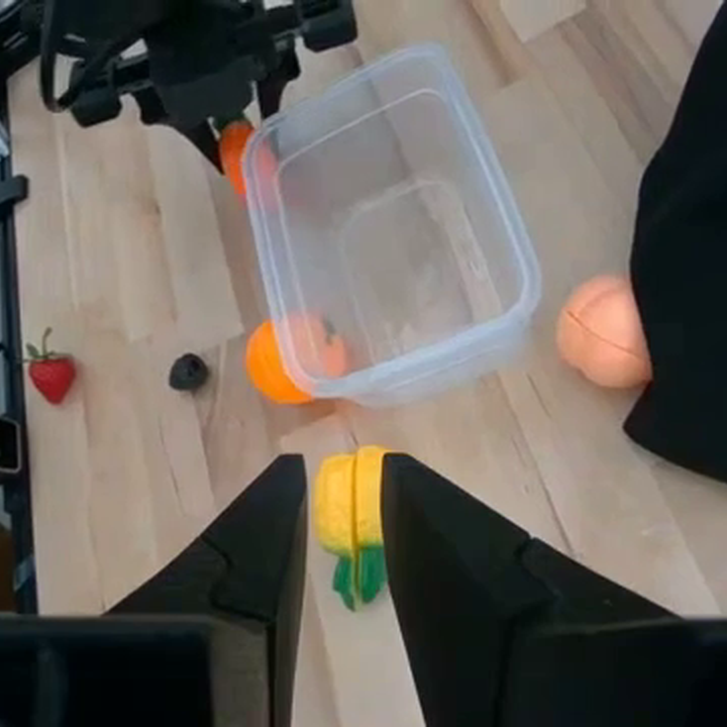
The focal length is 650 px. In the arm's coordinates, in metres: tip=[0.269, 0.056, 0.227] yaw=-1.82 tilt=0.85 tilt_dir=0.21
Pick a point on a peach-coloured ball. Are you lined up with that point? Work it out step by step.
Peach-coloured ball: at (602, 332)
Spot straight below the gripper: (544, 576)
Error right in the picture ≈ 0.043 m
Error up in the picture ≈ 0.101 m
Picture right, in the arm's axes = (cos(yaw), sin(yaw)) = (cos(-1.82), sin(-1.82)) = (-0.247, -0.969)
Picture up, in the arm's axes = (-sin(yaw), cos(yaw)) = (0.969, -0.247)
Move = error right · picture right + error up · picture up = 0.043 · (-0.247, -0.969) + 0.101 · (0.969, -0.247) = (0.087, -0.067) m
Goal = tip + move = (0.269, 0.056) + (0.087, -0.067) = (0.356, -0.011) m
Length of the move = √(0.087² + (-0.067)²) = 0.110 m
Lined up (within 0.02 m)? 0.110 ≥ 0.02, so no
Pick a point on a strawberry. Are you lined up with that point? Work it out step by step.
Strawberry: at (49, 370)
Spot straight below the gripper: (544, 576)
Error right in the picture ≈ -0.322 m
Error up in the picture ≈ 0.152 m
Picture right, in the arm's axes = (cos(yaw), sin(yaw)) = (cos(-1.82), sin(-1.82)) = (-0.247, -0.969)
Picture up, in the arm's axes = (-sin(yaw), cos(yaw)) = (0.969, -0.247)
Move = error right · picture right + error up · picture up = -0.322 · (-0.247, -0.969) + 0.152 · (0.969, -0.247) = (0.227, 0.274) m
Goal = tip + move = (0.269, 0.056) + (0.227, 0.274) = (0.496, 0.330) m
Length of the move = √(0.227² + 0.274²) = 0.356 m
Lined up (within 0.02 m)? 0.356 ≥ 0.02, so no
